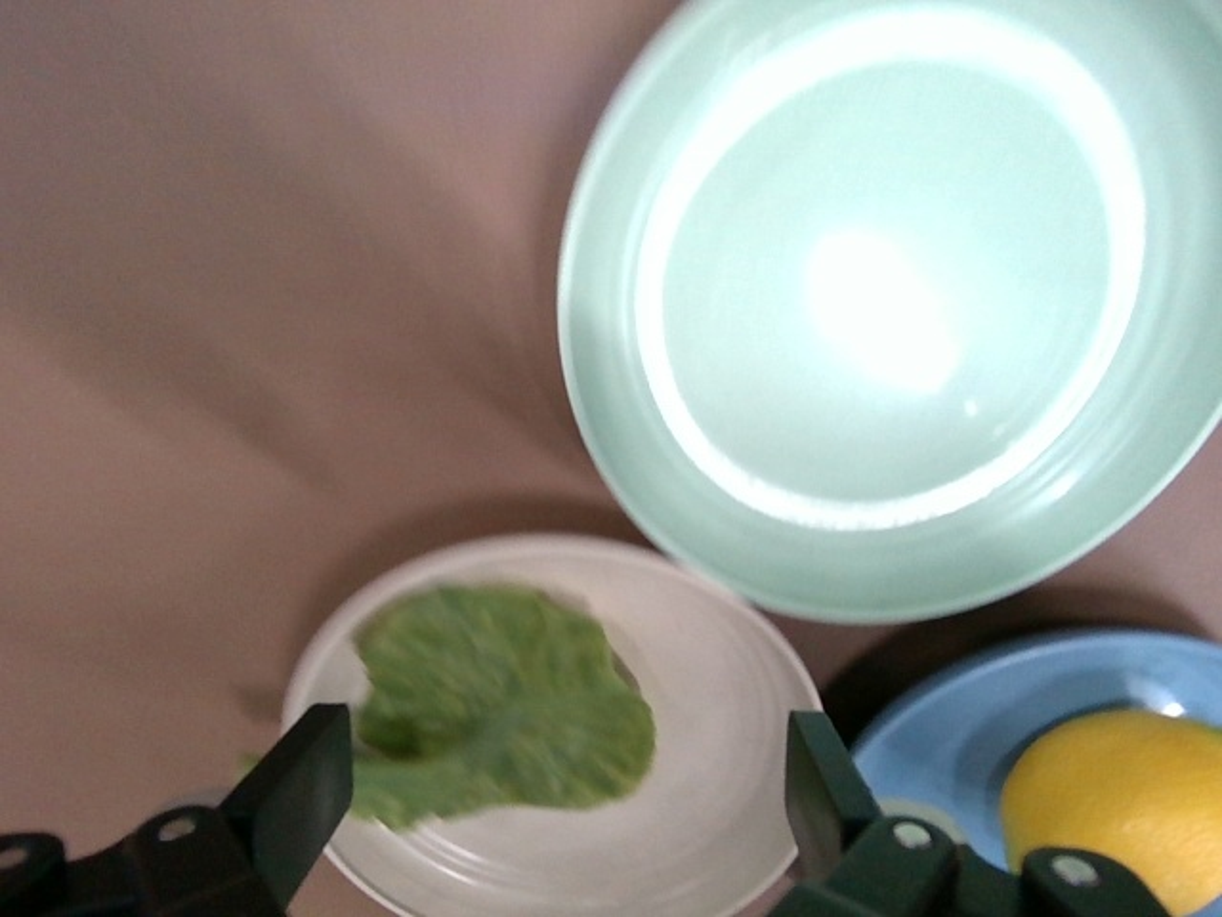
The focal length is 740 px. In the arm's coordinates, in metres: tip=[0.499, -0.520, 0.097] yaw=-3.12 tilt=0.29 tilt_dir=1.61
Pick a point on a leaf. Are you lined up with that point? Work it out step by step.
Leaf: pixel (499, 703)
Going straight down, the gripper lands at: (582, 557)
Gap right in the image ≈ -0.033 m
Gap up in the image ≈ -0.062 m
Image right, in the arm's axes = (cos(yaw), sin(yaw)) = (cos(-3.12), sin(-3.12)) = (-1.000, -0.022)
Image up, in the arm's axes = (-sin(yaw), cos(yaw)) = (0.022, -1.000)
Move = gap right × image right + gap up × image up = -0.033 × (-1.000, -0.022) + (-0.062) × (0.022, -1.000) = (0.032, 0.063) m
New position = tip + move = (0.499, -0.520) + (0.032, 0.063) = (0.531, -0.457) m
Distance to move = √(0.032² + 0.063²) = 0.071 m
Lined up (within 0.02 m)? 0.071 ≥ 0.02, so no
